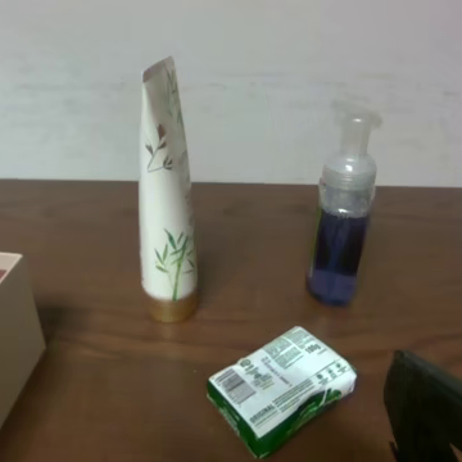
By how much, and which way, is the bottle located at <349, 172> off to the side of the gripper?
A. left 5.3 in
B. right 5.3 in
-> B
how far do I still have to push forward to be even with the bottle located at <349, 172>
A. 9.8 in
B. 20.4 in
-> A
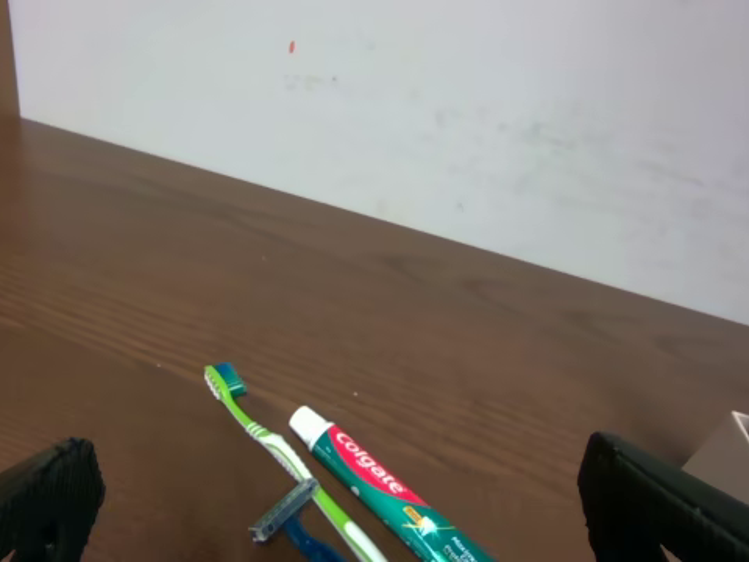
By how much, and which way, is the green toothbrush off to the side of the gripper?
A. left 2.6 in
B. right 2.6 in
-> A
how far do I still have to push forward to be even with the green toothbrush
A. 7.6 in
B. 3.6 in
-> A
